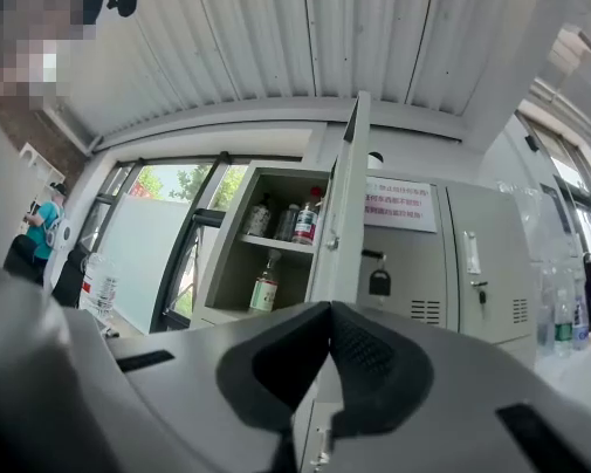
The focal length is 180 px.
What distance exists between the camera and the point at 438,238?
1.112 feet

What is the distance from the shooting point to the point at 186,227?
1401 millimetres

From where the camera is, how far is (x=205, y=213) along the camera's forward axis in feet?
4.669

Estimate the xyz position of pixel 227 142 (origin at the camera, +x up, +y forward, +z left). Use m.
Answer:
(0.855, 1.507, 0.663)

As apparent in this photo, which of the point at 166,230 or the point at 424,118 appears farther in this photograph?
the point at 166,230

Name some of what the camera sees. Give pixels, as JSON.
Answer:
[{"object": "door", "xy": [338, 207]}]

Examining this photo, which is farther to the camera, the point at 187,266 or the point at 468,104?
the point at 187,266

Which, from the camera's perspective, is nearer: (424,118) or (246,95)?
(424,118)

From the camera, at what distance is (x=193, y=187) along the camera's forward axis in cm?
170.4

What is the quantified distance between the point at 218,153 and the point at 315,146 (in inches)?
45.46

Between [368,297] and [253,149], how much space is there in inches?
63.21

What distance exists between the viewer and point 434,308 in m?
0.295

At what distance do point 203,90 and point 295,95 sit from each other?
0.937 metres

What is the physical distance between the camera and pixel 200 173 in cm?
175.2

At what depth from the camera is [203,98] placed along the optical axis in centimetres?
140.7

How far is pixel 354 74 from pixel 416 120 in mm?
565

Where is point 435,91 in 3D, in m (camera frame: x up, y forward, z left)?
(1.039, 0.766, -0.974)

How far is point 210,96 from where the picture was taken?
137.1cm
